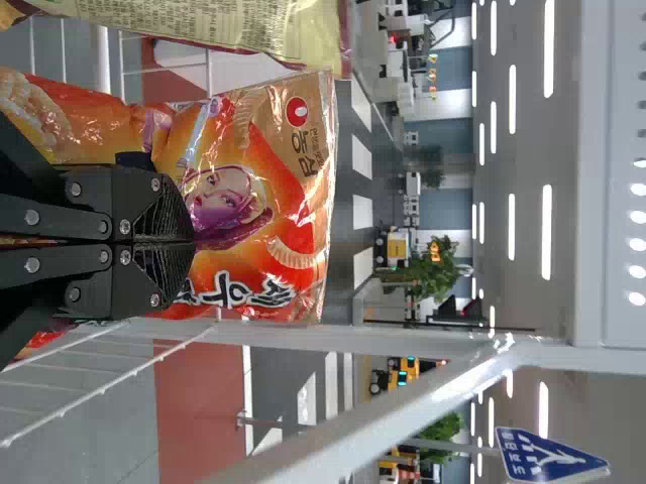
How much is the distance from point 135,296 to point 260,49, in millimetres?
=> 192 mm.
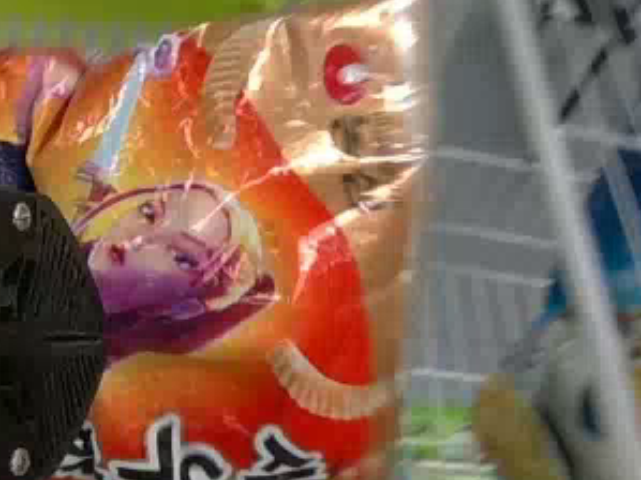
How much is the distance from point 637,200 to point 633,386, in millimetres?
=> 110 mm.
